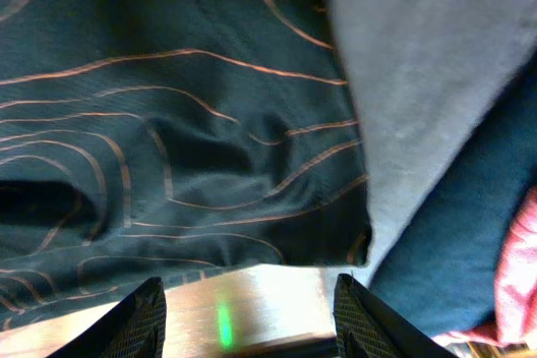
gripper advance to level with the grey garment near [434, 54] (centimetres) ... 3.1
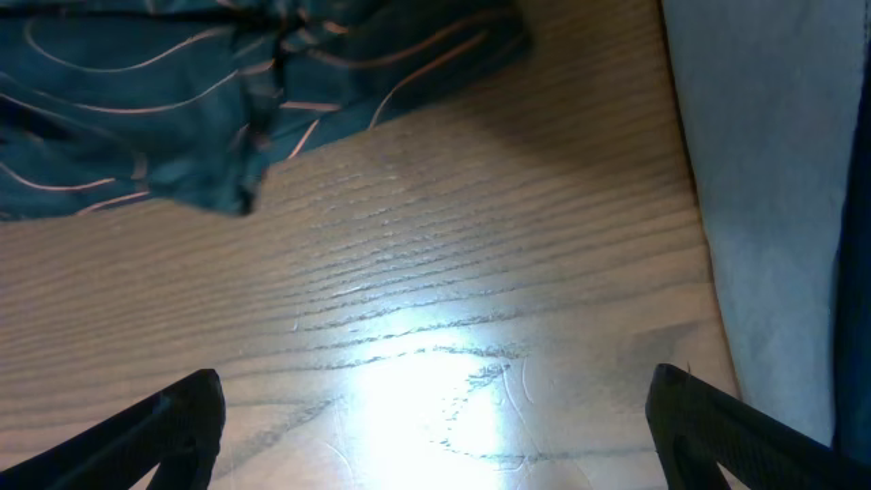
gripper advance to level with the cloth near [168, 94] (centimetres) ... 12.2
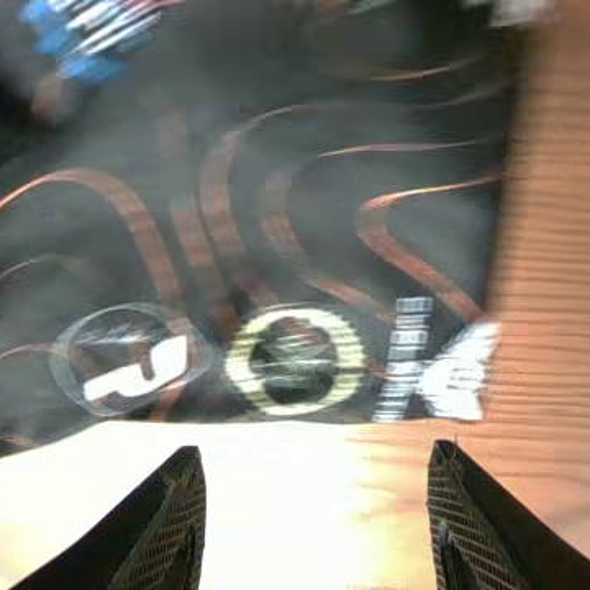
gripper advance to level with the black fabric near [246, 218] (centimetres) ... 9.2
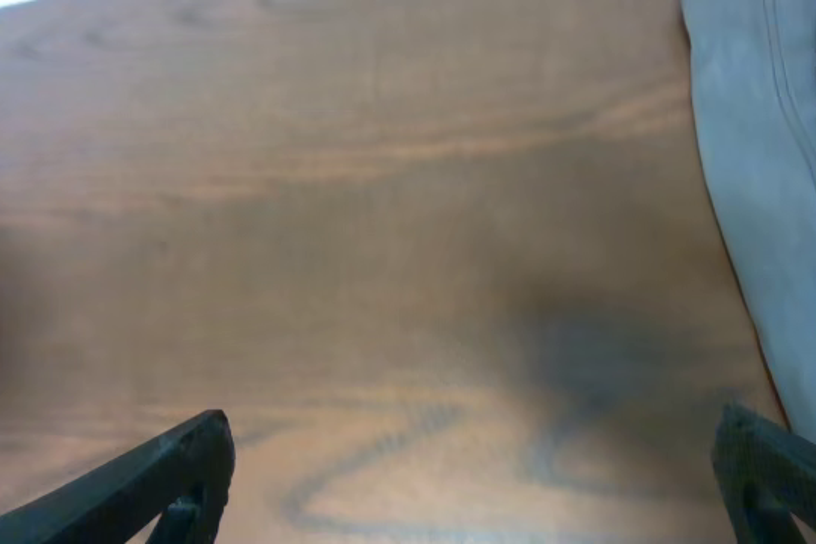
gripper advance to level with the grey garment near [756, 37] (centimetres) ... 30.2
